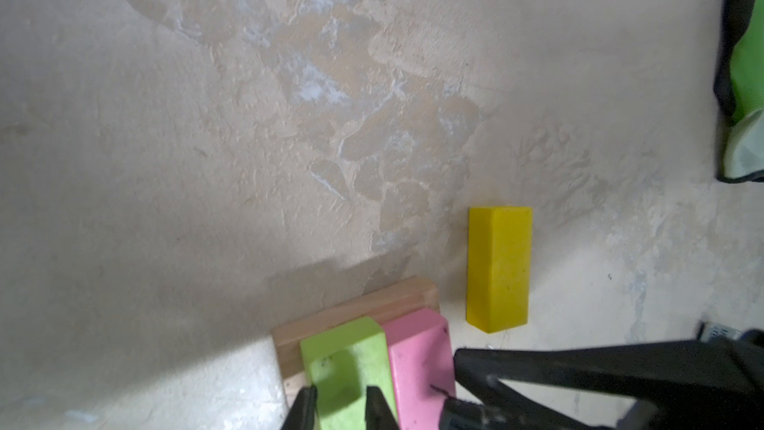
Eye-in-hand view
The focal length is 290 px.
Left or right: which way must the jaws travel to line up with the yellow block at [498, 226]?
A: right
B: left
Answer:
A
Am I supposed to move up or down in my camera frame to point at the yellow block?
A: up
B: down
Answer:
A
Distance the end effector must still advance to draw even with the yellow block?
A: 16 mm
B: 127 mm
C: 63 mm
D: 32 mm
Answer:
C
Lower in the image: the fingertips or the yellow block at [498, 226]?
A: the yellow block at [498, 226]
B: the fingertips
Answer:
B
